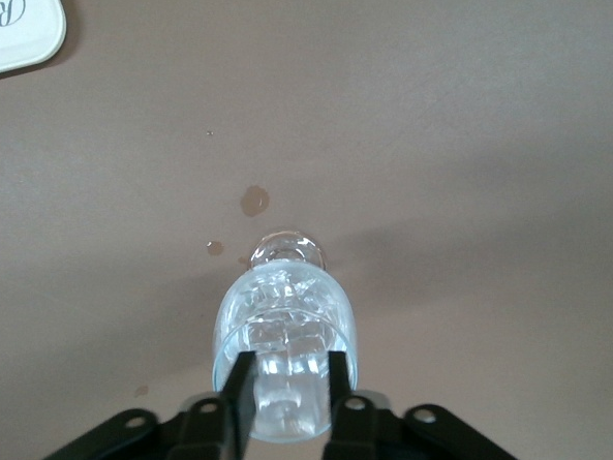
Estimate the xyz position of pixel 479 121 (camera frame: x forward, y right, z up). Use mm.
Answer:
(357, 157, 99)

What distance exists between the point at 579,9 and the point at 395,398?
1.307ft

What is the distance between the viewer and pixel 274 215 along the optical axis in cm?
36.3

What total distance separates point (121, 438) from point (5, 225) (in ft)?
1.11

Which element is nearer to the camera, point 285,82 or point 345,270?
point 285,82

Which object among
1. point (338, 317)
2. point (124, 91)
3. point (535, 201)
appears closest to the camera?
point (338, 317)

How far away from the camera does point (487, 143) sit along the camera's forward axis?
360 mm

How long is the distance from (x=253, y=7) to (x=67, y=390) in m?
0.39

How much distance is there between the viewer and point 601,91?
14.02 inches

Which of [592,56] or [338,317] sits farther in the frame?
[592,56]

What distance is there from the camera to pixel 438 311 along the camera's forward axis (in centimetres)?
38.3

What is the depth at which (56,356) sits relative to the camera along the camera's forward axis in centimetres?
37.5

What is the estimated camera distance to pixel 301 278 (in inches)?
7.55

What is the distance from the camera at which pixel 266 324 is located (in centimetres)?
17.7

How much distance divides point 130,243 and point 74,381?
14.5 centimetres

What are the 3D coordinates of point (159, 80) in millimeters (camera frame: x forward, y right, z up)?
(342, -125, 128)

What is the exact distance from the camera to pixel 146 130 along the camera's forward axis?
348 mm
